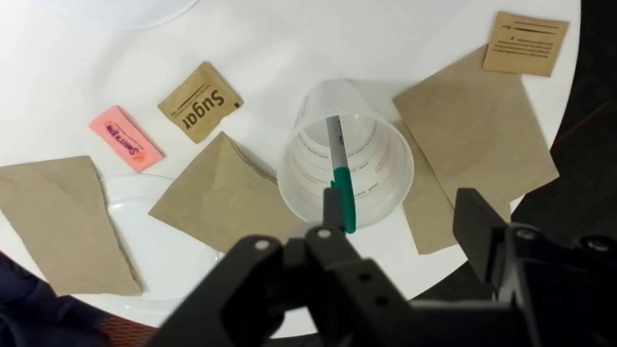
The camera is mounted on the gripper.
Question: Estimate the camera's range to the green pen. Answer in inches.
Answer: 12.0 inches

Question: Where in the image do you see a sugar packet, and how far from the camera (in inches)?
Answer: (201, 101), 14.0 inches

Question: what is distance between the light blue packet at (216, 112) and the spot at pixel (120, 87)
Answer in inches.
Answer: No light blue packet in this image

